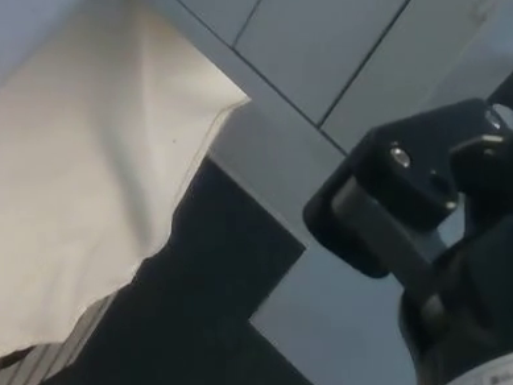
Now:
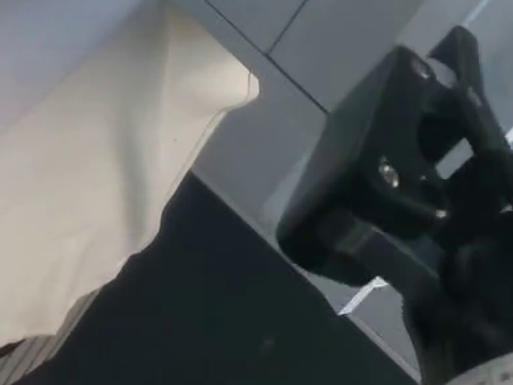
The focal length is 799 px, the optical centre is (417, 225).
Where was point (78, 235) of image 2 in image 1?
[76, 241]
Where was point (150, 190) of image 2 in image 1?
[150, 194]
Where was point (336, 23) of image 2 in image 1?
[302, 11]
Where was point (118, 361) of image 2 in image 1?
[140, 366]
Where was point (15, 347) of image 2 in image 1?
[25, 354]
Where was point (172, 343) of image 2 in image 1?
[195, 347]
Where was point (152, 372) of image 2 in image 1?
[174, 377]
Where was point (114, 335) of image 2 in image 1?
[136, 340]
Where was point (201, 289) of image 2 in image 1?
[226, 291]
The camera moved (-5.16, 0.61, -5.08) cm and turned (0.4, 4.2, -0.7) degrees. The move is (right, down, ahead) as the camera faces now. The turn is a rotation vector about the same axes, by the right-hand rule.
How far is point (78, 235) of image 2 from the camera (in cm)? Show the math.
Same point in image 1: (76, 241)
Lens distortion: small
With the camera's turn undone = (76, 241) rotated by (-0.4, -4.2, 0.7) degrees = (4, 243)
Parallax in x = 4 - 78 = -74 px
Pixels from centre = 4 - 417 = -413 px
Depth = (focal length * move right - pixels from centre * move ahead) / parallax = (799 * (-5.16) - (-413) * (-5.08)) / (-74) = (-4122.84 - 2098.04) / (-74) = -6220.88 / (-74) = 84.1 cm
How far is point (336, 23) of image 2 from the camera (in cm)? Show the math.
Same point in image 1: (302, 11)
Lens distortion: small
With the camera's turn undone = (302, 11) rotated by (-0.4, -4.2, 0.7) degrees = (244, 12)
Parallax in x = 244 - 336 = -92 px
Pixels from centre = 244 - 417 = -173 px
Depth = (focal length * move right - pixels from centre * move ahead) / parallax = (799 * (-5.16) - (-173) * (-5.08)) / (-92) = (-4122.84 - 878.84) / (-92) = -5001.68 / (-92) = 54.4 cm
